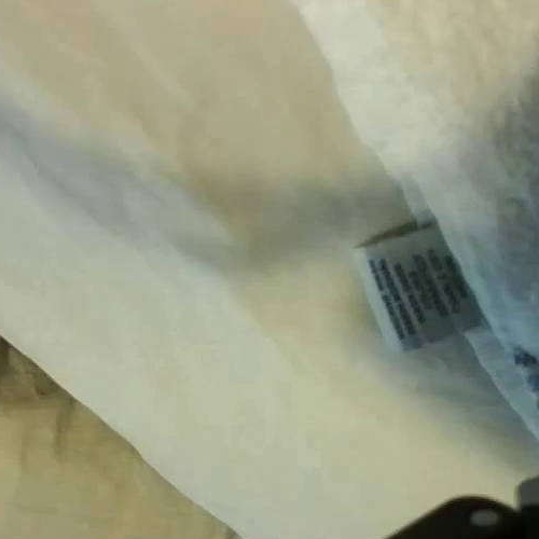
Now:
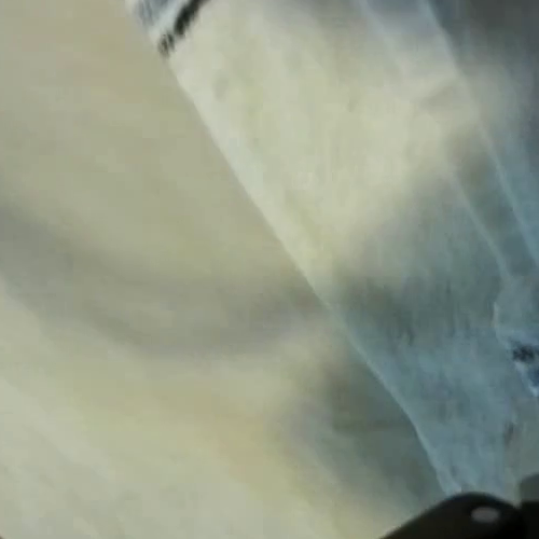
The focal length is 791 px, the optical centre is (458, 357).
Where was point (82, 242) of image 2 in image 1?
out of view
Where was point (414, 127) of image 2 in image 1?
out of view
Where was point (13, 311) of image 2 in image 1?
out of view
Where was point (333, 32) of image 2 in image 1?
out of view
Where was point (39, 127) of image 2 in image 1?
out of view
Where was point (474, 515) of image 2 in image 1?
on the gripper
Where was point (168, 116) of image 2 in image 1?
out of view
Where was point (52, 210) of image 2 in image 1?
out of view
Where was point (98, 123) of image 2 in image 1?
out of view
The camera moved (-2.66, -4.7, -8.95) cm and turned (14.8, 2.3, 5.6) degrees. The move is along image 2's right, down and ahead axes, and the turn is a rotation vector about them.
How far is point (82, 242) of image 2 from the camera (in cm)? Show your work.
In image 1: out of view, so can't triangulate
Depth ≈ 21.4 cm
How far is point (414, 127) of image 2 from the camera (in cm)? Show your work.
In image 1: out of view, so can't triangulate
Depth ≈ 18.2 cm
